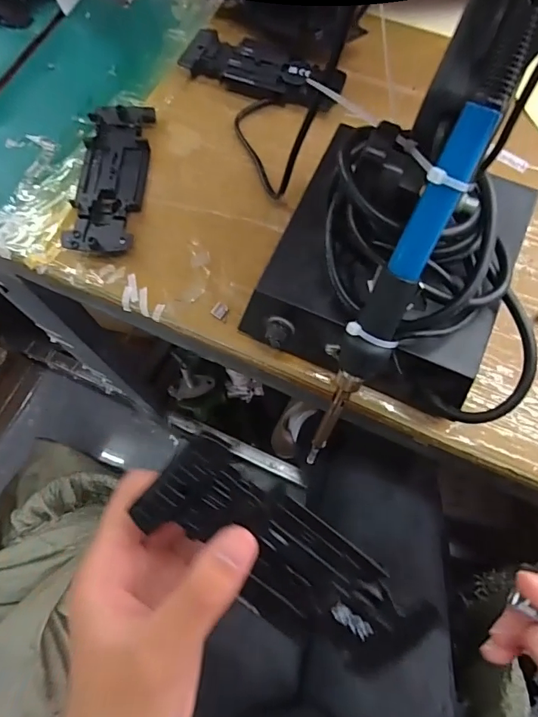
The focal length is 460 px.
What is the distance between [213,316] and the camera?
0.295m

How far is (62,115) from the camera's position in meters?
0.358

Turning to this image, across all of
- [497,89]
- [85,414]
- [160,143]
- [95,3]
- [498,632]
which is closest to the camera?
[497,89]

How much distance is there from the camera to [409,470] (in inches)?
18.01

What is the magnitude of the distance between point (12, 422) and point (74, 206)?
36.90 inches

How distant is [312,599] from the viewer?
0.176 m

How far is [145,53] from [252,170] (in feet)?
0.522

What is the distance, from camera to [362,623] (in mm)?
178

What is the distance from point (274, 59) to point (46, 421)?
1.023 m

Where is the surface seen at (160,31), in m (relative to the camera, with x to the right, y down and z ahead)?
(-0.092, -0.278, 0.392)

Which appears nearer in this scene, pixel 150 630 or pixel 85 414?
pixel 150 630

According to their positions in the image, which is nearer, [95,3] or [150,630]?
[150,630]

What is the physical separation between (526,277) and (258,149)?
0.671 ft

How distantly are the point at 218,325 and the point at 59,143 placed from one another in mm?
199

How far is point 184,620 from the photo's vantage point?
15.7 centimetres

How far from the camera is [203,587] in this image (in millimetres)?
157

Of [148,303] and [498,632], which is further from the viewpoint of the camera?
[148,303]

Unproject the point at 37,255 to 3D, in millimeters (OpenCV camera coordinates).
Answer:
(-156, -70, 311)

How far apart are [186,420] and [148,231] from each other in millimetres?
603

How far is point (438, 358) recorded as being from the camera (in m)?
0.231

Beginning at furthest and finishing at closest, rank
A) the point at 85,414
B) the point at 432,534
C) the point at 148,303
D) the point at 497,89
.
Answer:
the point at 85,414 → the point at 432,534 → the point at 148,303 → the point at 497,89

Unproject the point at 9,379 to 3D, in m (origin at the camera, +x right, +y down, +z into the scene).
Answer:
(-0.569, 0.046, 1.010)

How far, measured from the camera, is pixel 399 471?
18.06 inches
